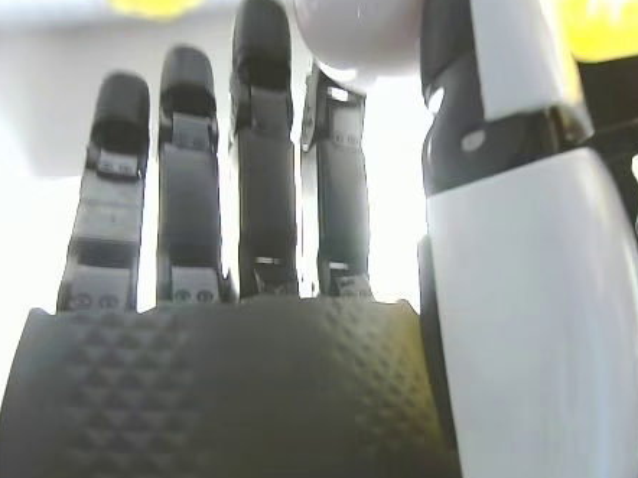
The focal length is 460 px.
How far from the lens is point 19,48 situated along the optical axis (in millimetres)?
323

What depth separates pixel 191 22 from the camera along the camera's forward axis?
37.4 cm

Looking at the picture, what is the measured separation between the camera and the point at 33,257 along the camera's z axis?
0.379 metres

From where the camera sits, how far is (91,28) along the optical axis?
1.114 ft

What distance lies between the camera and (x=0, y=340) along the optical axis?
38.0cm

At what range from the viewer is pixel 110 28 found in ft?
1.136

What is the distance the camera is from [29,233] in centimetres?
37.3

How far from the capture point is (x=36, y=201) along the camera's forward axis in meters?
0.370

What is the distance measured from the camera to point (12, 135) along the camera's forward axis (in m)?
0.345

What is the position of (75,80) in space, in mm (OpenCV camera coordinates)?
(-177, -115, 351)
